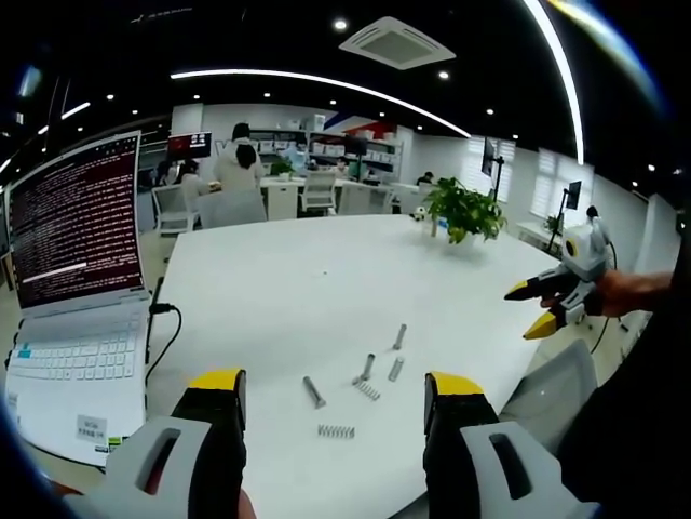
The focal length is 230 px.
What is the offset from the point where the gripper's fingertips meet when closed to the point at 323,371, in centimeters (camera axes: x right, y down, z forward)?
(-3.3, 11.8, 25.6)

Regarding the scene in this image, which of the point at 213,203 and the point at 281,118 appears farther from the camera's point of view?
the point at 281,118

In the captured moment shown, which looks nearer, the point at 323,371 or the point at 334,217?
the point at 323,371

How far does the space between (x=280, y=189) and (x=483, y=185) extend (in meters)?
5.233

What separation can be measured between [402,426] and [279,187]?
301.2 cm

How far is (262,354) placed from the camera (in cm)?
38.8

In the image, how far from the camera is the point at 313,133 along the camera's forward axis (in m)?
5.096

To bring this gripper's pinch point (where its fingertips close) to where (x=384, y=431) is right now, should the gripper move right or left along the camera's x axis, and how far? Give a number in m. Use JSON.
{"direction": "right", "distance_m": 0.062}

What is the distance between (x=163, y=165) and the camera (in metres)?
3.652

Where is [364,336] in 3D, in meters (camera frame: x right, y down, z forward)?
(0.050, 0.139, 0.461)

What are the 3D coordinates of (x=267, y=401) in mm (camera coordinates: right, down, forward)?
(-114, 204, 300)

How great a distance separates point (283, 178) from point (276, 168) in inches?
10.25

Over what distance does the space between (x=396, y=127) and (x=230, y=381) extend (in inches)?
309.56

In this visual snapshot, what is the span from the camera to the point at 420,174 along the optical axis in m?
6.771

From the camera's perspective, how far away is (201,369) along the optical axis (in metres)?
0.326

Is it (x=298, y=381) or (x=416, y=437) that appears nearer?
(x=416, y=437)

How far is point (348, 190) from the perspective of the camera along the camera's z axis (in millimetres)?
3121

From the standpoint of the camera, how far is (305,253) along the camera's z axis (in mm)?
818

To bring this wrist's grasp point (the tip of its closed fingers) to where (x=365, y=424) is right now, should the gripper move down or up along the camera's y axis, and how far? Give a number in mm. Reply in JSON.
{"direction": "down", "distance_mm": 170}

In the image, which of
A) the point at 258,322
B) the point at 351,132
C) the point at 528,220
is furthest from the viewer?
the point at 351,132

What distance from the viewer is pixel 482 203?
787mm

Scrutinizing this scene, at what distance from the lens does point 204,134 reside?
7.771 feet

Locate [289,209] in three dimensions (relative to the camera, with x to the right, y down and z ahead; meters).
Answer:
(-0.689, -0.827, 2.986)

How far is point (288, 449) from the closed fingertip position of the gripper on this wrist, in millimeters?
231

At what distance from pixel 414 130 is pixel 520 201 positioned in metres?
4.255

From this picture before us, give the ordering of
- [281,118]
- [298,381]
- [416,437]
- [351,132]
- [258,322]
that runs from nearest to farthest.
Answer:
[416,437], [298,381], [258,322], [281,118], [351,132]

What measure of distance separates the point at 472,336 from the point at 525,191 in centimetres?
576.9
